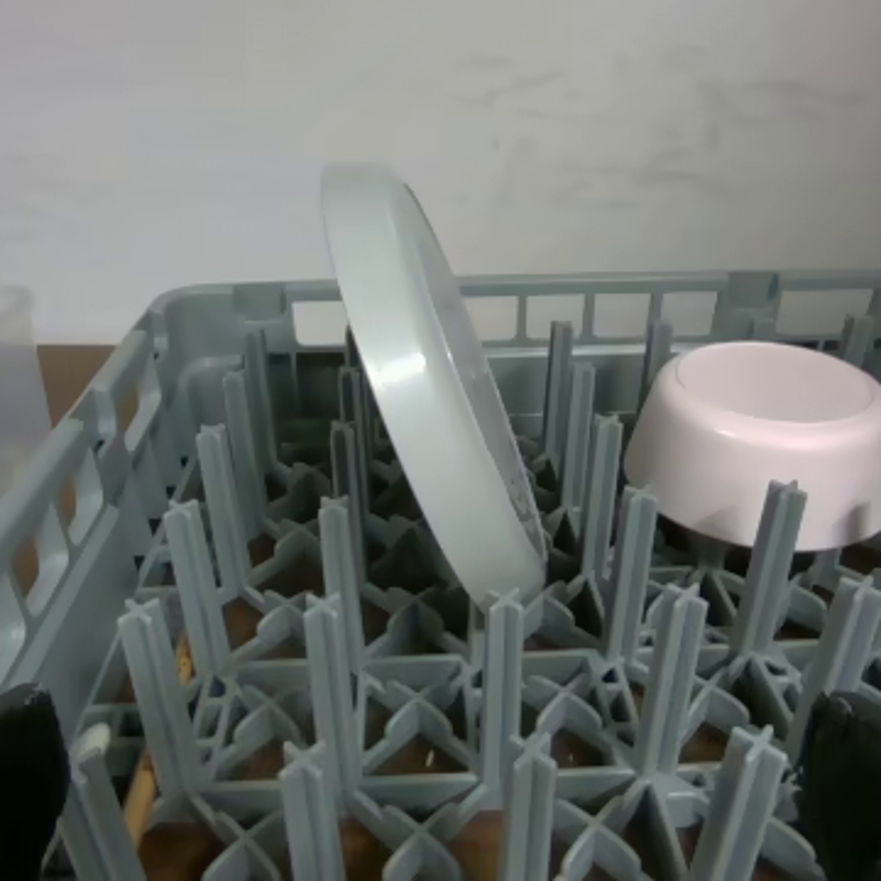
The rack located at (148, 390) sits 13 in from the gripper's fingertips.
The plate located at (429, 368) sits 6 in from the gripper's fingertips.
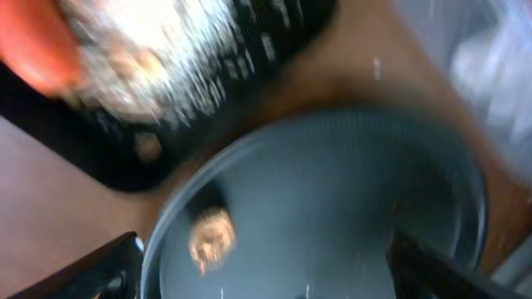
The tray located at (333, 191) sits 7 in from the gripper's fingertips.
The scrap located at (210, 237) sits 6 in from the gripper's fingertips.
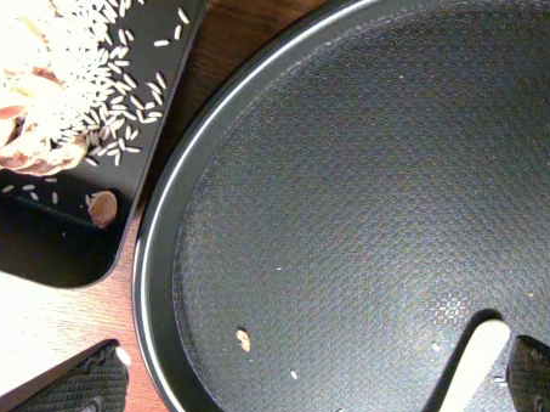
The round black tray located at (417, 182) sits 5 in from the gripper's fingertips.
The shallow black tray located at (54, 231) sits 6 in from the gripper's fingertips.
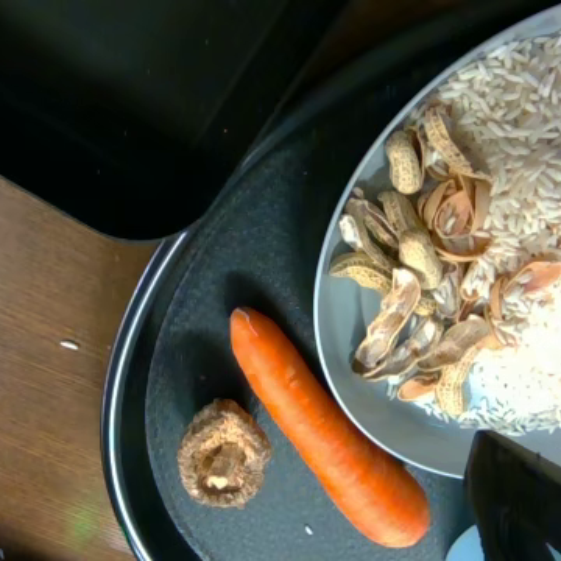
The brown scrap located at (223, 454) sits 4 in from the gripper's fingertips.
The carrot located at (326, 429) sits 4 in from the gripper's fingertips.
